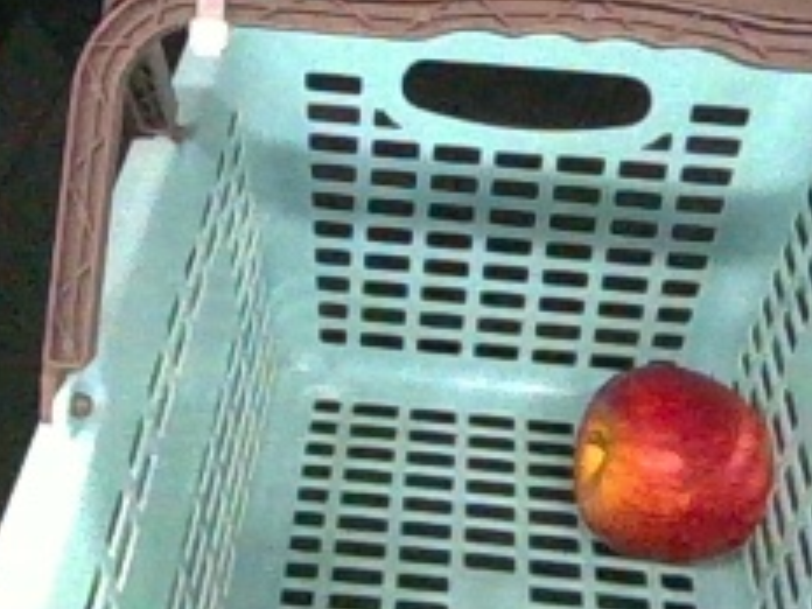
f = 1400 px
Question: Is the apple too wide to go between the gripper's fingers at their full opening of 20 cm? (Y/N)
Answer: N

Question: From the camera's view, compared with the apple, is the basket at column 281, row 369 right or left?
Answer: left

